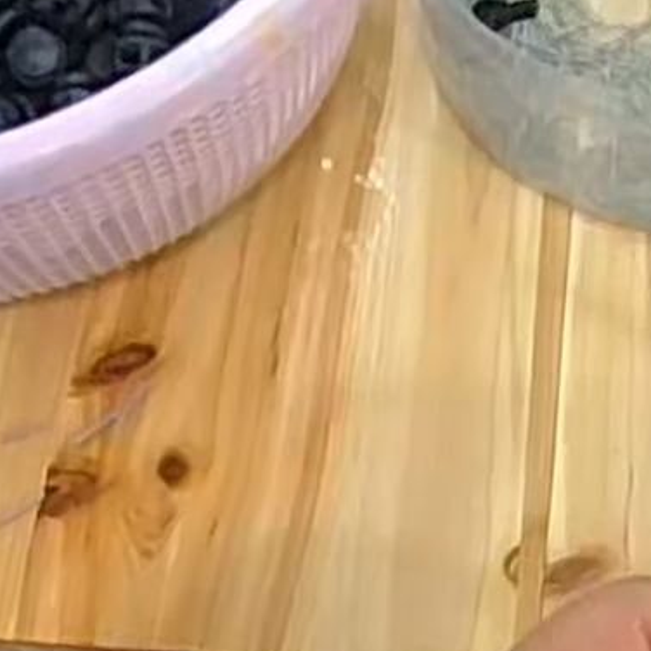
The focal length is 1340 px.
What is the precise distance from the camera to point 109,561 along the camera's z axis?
0.369m

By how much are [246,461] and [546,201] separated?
12.0 cm

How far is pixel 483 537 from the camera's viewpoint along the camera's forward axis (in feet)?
1.163

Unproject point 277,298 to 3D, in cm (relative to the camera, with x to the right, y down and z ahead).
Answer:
(-1.4, -0.8, 40.7)

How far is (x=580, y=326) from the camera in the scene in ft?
1.262

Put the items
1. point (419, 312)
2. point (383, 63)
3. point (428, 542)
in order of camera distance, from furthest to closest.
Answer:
point (383, 63), point (419, 312), point (428, 542)

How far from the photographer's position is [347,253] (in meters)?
0.411

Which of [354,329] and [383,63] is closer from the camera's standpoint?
[354,329]

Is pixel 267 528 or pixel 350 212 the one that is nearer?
pixel 267 528

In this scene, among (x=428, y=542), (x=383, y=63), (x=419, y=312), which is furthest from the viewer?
(x=383, y=63)

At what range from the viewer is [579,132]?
41.4cm

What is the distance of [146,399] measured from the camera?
39.7 centimetres

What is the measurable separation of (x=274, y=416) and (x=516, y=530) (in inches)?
3.07

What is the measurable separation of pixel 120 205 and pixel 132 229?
1.4 centimetres

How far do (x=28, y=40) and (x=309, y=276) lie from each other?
0.328ft

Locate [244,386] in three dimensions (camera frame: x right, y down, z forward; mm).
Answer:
(-23, 18, 393)

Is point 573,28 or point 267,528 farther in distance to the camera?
point 573,28

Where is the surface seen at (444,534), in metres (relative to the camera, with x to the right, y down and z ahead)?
(0.032, 0.056, 0.357)

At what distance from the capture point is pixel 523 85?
1.387ft

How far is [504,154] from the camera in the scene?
41.8cm

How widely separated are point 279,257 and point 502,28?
0.339 ft

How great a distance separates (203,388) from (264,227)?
57mm

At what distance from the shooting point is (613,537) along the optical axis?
1.137ft
